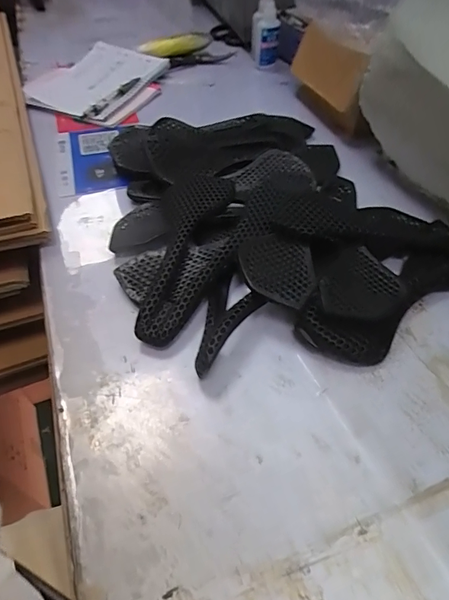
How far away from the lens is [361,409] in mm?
322

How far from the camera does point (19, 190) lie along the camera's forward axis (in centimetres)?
78.7

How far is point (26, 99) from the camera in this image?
0.68 metres

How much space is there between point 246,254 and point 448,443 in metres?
0.23

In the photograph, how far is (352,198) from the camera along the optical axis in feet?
1.54

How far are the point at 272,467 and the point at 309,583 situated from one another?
0.241ft

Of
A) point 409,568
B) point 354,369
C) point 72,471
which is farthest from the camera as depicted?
point 354,369

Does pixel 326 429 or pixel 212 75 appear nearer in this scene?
pixel 326 429

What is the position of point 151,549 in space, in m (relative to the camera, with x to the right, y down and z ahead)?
(-0.047, 0.163, 0.262)

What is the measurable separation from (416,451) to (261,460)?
0.12m

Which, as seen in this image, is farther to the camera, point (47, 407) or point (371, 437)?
point (47, 407)

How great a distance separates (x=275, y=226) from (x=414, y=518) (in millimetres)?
268

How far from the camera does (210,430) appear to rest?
316 mm

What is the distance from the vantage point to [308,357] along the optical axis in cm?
35.5

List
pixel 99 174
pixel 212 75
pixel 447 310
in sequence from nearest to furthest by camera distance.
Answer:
1. pixel 447 310
2. pixel 99 174
3. pixel 212 75

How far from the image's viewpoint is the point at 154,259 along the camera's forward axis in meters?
0.41

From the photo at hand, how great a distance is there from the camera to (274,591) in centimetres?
24.7

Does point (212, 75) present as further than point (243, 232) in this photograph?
Yes

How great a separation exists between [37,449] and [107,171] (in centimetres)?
82.7

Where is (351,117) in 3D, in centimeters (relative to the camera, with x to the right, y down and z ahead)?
(17.4, -25.0, 54.9)

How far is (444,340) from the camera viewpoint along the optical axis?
364 mm

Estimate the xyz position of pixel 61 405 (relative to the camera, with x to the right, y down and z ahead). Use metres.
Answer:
(-0.131, 0.085, 0.329)

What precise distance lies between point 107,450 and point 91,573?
0.08 meters
